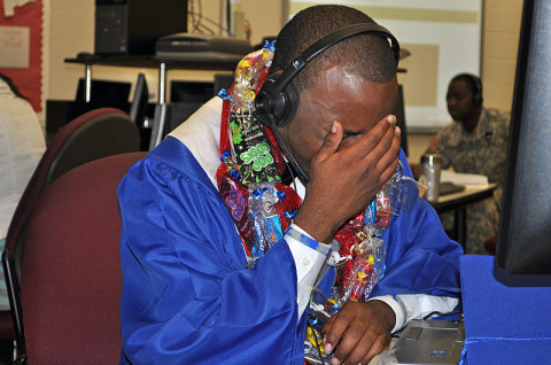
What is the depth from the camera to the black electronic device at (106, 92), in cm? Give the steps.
Edge pixels: (76, 90), (130, 95)
Physical size parallel to the image plane ≈ 24.1 cm
Size in pixels = √((130 − 76)² + (95 − 90)²) = 54 px
Focal length ≈ 710 px
Distance from the camera = focal length × physical size ÷ size in pixels = 710 × 24.1 ÷ 54 = 316.9 cm
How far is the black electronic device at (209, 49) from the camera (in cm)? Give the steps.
Edge pixels: (155, 46), (252, 49)
Physical size parallel to the image plane ≈ 35.4 cm
Size in pixels = √((252 − 155)² + (49 − 46)²) = 97 px
Distance from the camera = focal length × physical size ÷ size in pixels = 710 × 35.4 ÷ 97 = 259.1 cm
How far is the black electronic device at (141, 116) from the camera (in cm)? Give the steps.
Edge pixels: (139, 73), (144, 150)
Physical size parallel to the image plane ≈ 29.1 cm
Size in pixels = √((144 − 139)² + (150 − 73)²) = 77 px
Distance from the camera = focal length × physical size ÷ size in pixels = 710 × 29.1 ÷ 77 = 268.3 cm
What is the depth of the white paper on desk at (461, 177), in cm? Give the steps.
Edge pixels: (440, 175), (488, 182)
Physical size parallel to the image plane ≈ 23.9 cm
Size in pixels = √((488 − 440)² + (182 − 175)²) = 49 px
Distance from the camera = focal length × physical size ÷ size in pixels = 710 × 23.9 ÷ 49 = 346.3 cm
